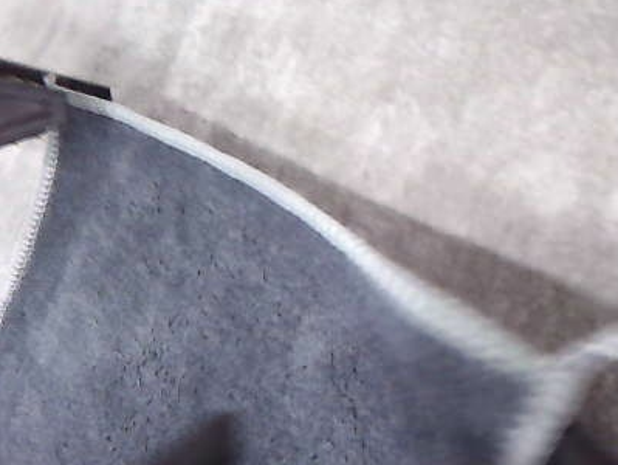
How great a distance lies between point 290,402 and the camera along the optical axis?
178 millimetres

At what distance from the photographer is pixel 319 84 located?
20.7 centimetres

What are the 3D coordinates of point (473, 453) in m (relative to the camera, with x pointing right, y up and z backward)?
(0.032, -0.043, -0.133)

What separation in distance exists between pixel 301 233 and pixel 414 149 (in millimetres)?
41

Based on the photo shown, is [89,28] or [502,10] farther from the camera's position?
[89,28]

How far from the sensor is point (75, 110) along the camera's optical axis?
28.0 centimetres

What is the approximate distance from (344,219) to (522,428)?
77 millimetres

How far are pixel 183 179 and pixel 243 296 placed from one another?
5.8 centimetres

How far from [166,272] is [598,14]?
0.497ft

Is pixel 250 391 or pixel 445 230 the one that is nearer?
pixel 445 230

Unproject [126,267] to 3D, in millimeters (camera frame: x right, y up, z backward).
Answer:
(-63, -12, -252)

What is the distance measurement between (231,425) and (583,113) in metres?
0.120

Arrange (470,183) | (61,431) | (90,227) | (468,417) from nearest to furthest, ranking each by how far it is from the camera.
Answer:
(468,417) → (470,183) → (61,431) → (90,227)

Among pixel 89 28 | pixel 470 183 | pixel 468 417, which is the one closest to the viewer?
pixel 468 417

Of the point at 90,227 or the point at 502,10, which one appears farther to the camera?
the point at 90,227

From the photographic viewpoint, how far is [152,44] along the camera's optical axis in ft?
0.960

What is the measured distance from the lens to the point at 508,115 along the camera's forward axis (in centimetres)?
15.4

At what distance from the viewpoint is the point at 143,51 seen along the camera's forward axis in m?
0.296

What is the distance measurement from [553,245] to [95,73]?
0.807 feet

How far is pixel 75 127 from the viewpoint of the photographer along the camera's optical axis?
0.930ft

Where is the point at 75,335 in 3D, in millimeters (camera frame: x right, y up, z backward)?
(-84, -38, -265)

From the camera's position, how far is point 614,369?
12.1 cm

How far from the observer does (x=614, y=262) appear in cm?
12.6
